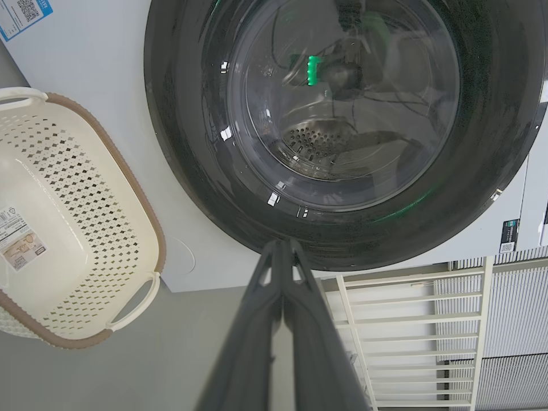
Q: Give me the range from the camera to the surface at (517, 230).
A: 37.4 centimetres
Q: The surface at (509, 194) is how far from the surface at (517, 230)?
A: 6.7 centimetres
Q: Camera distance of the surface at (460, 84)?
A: 29.7 centimetres
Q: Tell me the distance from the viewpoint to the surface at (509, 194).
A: 35.0 centimetres
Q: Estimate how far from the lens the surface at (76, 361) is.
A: 42.3 centimetres
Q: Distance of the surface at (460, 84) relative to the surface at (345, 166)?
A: 17.2 centimetres
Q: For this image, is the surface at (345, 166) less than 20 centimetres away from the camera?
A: nope
